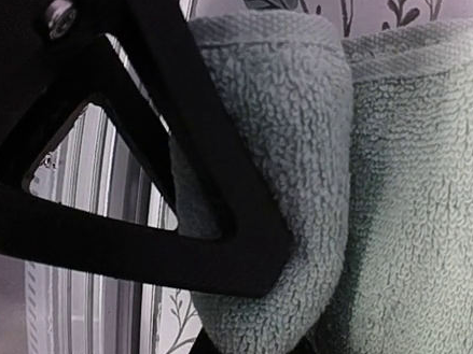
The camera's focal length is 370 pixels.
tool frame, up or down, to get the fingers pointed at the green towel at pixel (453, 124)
up
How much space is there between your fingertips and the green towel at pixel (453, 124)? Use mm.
77 mm
